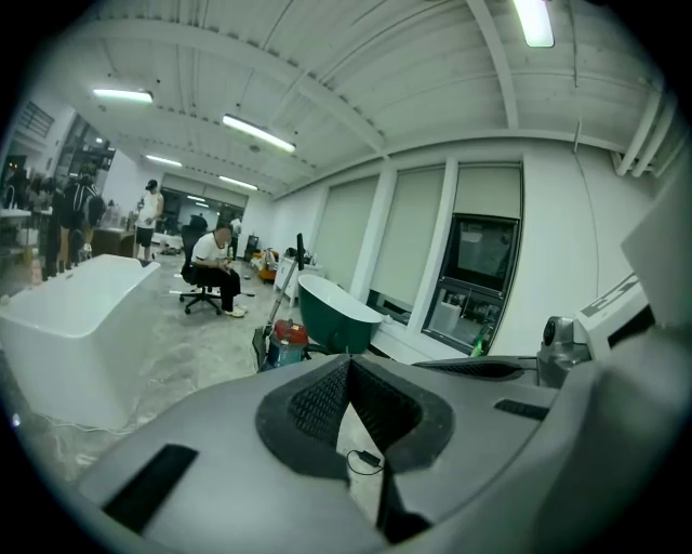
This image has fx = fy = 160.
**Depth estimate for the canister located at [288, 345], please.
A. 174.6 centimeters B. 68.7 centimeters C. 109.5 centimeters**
C. 109.5 centimeters

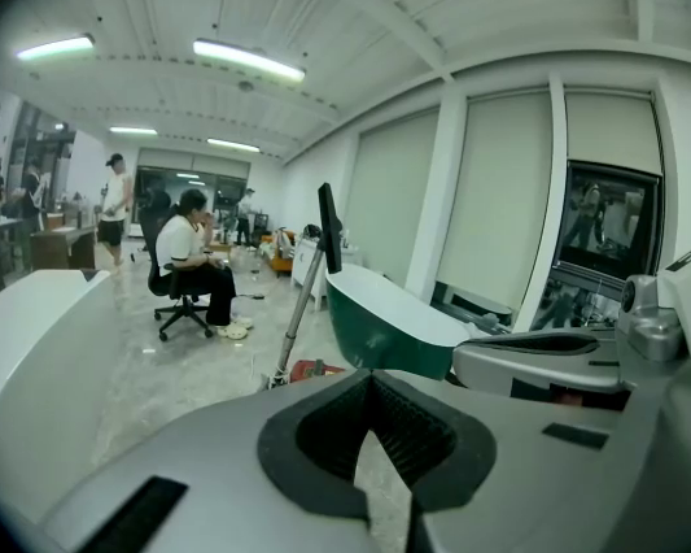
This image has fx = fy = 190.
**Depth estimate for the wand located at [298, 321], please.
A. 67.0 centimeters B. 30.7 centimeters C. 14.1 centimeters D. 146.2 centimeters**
A. 67.0 centimeters

